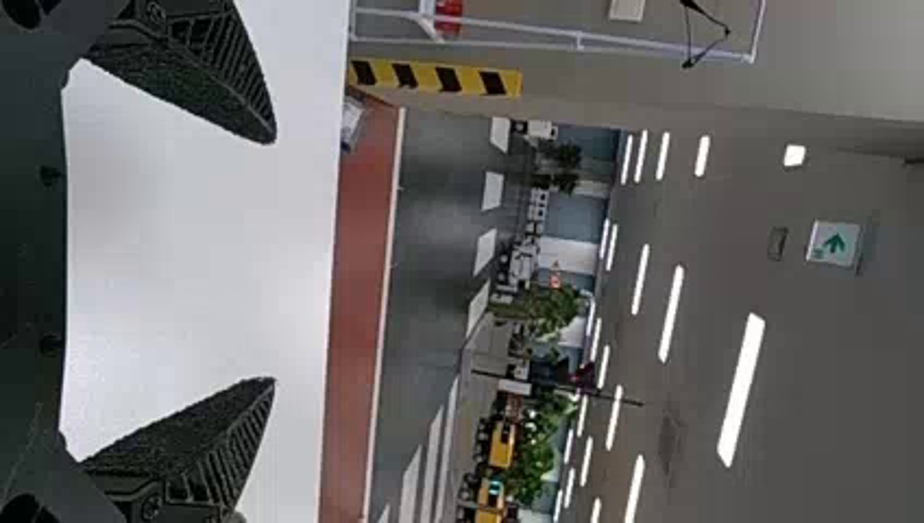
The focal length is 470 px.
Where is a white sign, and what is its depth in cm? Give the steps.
Location: (835, 234)
Edges: (830, 262), (838, 224)
Apparent span = √((838 − 830)² + (262 − 224)²) = 39 px
Physical span ≈ 21.1 cm
Depth = focal length × physical span / apparent span = 470 × 21.1 / 39 = 254.3 cm
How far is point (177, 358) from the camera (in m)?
0.286
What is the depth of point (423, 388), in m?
4.629
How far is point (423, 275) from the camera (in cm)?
411.6
